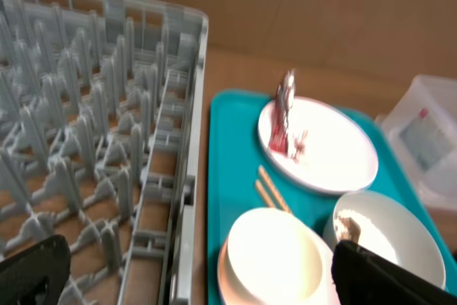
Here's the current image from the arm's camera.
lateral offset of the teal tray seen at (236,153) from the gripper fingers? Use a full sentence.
Compared with the fingertips, the teal tray sits off to the side by 49 mm right.
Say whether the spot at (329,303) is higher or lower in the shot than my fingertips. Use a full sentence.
The spot at (329,303) is lower in the shot.
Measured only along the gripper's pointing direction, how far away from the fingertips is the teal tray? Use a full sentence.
Looking down the gripper's axis, the fingertips are behind the teal tray by 281 mm.
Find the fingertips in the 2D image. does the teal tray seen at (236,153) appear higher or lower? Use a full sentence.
The teal tray seen at (236,153) is higher in the 2D image.
